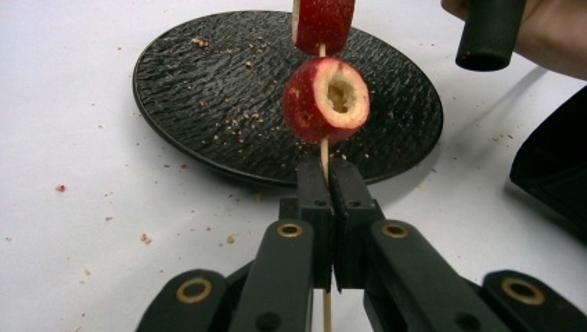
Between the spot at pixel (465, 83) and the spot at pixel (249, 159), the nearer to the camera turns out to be the spot at pixel (249, 159).
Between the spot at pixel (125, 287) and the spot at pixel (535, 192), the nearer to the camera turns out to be the spot at pixel (125, 287).
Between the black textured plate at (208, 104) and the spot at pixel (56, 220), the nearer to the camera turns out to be the spot at pixel (56, 220).
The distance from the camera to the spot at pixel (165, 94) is 18.2 centimetres.
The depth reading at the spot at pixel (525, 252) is 16.0 centimetres.
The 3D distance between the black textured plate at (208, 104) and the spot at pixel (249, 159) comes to 6.0 centimetres.
